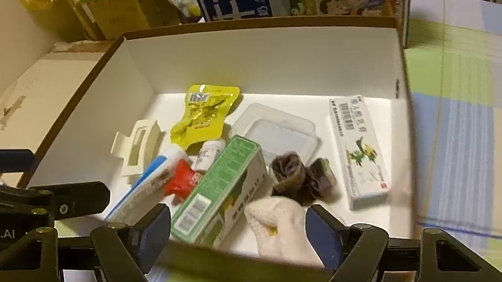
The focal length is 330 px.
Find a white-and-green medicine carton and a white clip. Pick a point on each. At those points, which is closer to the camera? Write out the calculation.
White-and-green medicine carton: pixel (215, 203), depth: about 28.3 cm
White clip: pixel (137, 148), depth: about 40.3 cm
Depths: 28.3 < 40.3
Closer to the camera: white-and-green medicine carton
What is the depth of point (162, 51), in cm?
41.8
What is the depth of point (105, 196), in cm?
18.1
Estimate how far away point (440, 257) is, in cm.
7.2
